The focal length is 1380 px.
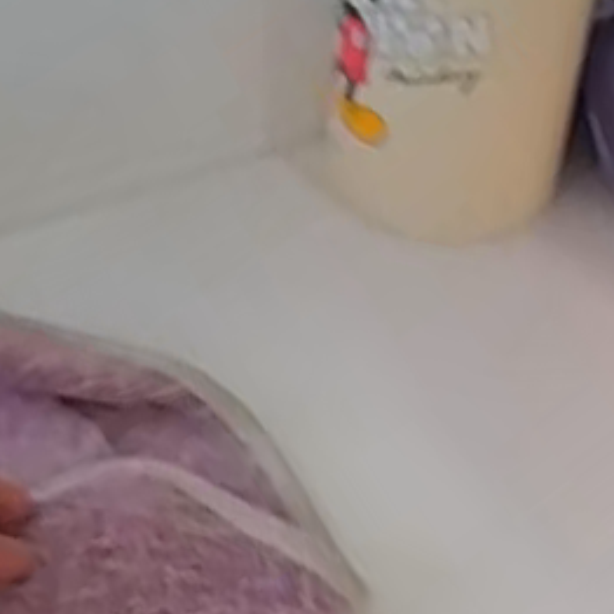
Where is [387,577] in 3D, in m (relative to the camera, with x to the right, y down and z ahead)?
(0.025, 0.084, 0.426)

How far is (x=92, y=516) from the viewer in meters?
0.372

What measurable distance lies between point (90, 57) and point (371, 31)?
96 millimetres

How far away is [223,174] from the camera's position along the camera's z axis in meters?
0.509

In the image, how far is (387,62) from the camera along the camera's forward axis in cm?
44.3

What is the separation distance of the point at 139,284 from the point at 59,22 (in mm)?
105

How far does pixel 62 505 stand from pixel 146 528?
0.087ft

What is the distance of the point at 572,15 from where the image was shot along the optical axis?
0.450m

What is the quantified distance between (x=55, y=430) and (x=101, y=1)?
14.3 cm

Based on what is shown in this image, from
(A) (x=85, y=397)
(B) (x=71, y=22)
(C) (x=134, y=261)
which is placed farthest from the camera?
(C) (x=134, y=261)

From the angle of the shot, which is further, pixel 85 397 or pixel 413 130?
pixel 413 130

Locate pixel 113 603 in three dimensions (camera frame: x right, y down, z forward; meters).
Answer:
(-0.048, 0.074, 0.349)

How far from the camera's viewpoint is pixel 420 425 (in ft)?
1.496

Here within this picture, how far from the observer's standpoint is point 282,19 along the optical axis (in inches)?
19.02

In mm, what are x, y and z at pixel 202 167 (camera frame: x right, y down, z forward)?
(-38, -51, 505)

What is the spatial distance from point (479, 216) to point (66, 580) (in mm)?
208

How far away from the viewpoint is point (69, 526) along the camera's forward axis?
37.1 cm

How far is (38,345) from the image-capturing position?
40.8 cm

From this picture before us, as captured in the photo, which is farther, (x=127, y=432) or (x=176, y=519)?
(x=127, y=432)

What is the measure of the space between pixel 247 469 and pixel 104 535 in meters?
0.056

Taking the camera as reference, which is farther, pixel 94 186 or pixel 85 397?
pixel 94 186

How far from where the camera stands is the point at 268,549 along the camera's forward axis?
37.0 centimetres

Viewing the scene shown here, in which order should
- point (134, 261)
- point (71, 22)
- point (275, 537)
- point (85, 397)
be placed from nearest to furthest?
point (275, 537) → point (85, 397) → point (71, 22) → point (134, 261)
